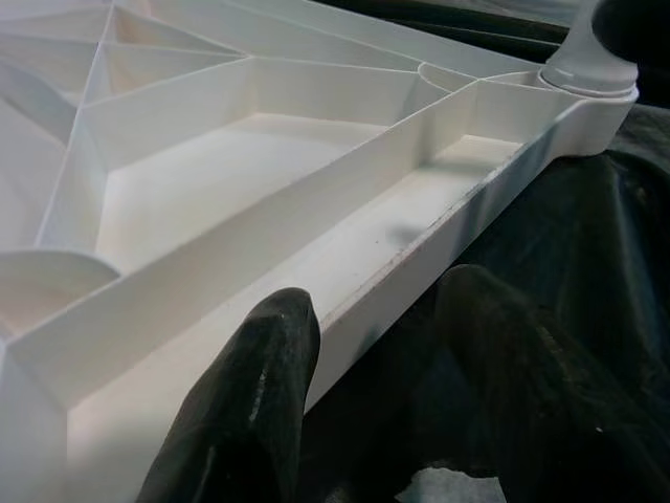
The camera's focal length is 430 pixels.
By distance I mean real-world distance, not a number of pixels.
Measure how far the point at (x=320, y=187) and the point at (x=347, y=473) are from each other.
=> 10 centimeters.
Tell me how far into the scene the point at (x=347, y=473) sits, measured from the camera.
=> 11 centimeters.
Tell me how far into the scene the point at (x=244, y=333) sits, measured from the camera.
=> 7 centimeters.
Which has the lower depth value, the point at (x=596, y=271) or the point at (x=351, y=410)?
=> The point at (x=351, y=410).
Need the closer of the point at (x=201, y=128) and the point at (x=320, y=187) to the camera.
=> The point at (x=320, y=187).
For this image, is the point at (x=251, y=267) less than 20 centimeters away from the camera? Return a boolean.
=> True
